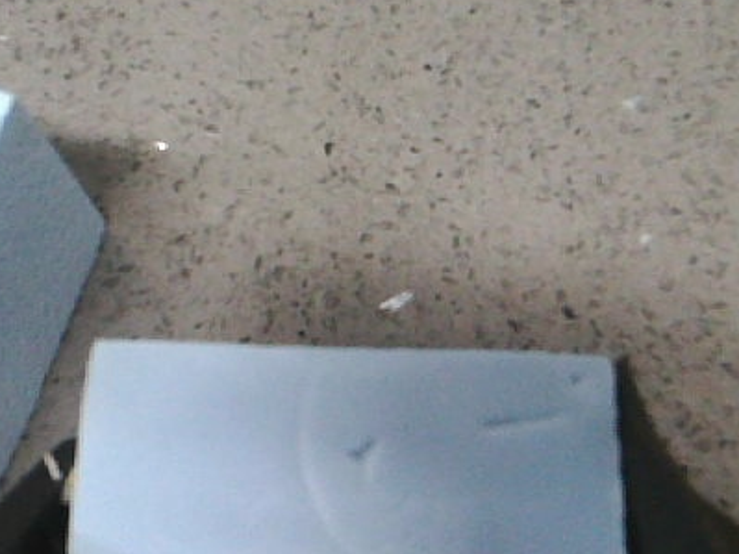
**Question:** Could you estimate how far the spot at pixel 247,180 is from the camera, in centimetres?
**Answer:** 18.9cm.

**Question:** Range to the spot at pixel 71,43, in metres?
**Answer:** 0.199m.

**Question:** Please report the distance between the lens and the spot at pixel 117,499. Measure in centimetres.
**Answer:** 9.4cm.

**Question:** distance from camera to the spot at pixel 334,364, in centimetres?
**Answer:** 9.9cm.

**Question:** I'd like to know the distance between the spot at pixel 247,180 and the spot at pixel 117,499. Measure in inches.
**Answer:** 4.1in.

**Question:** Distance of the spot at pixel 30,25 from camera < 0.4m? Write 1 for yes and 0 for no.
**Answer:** 1

